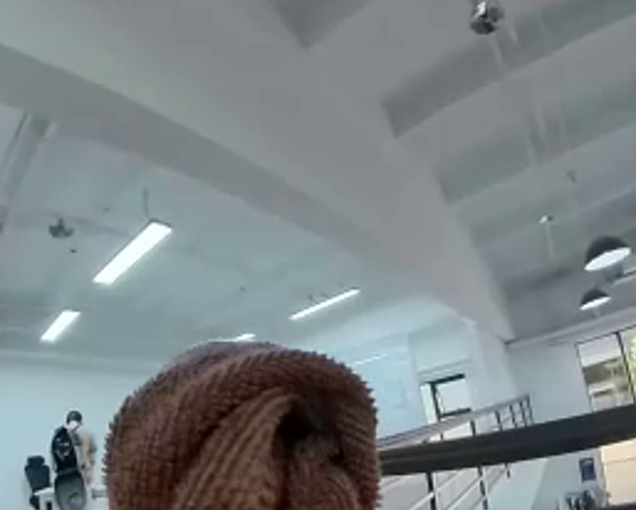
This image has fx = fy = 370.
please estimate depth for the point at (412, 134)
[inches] 160.6 in
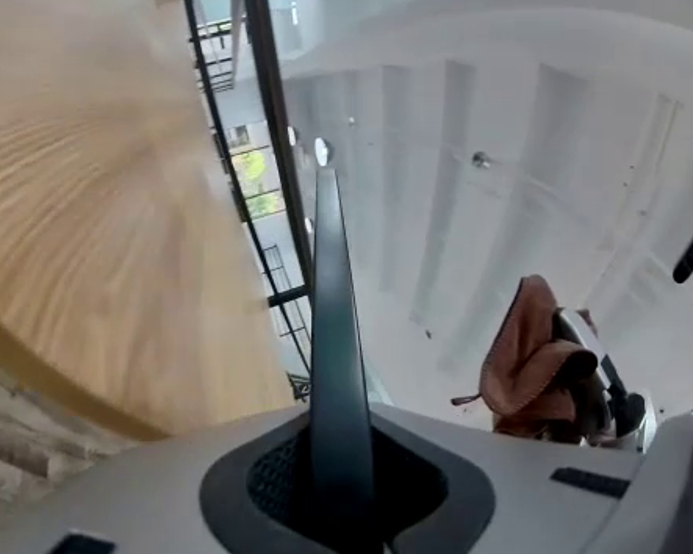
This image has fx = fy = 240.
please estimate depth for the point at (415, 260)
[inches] 216.9 in
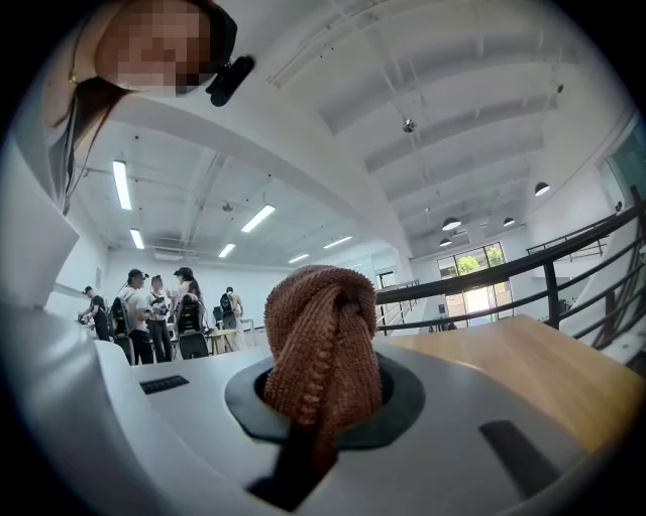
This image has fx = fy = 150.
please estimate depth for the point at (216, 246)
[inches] 224.8 in
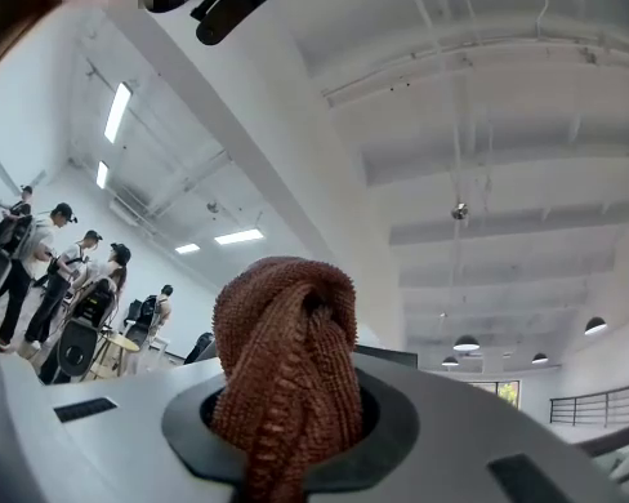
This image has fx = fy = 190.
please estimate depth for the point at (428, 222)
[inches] 129.2 in
